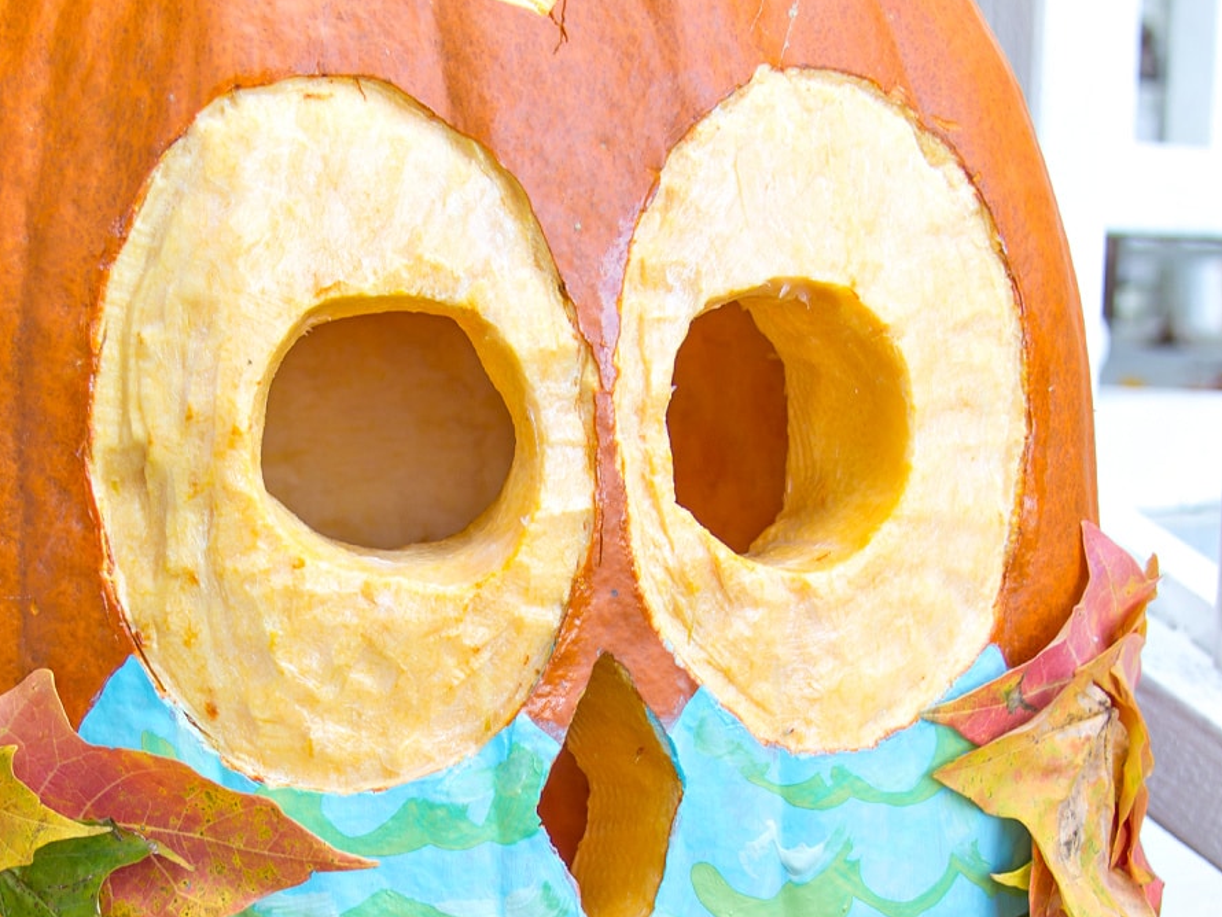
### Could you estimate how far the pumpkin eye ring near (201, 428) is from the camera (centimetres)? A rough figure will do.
about 65 cm

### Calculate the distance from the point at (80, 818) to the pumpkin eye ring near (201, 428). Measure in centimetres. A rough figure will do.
about 9 cm

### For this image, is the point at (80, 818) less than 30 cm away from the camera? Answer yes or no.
no

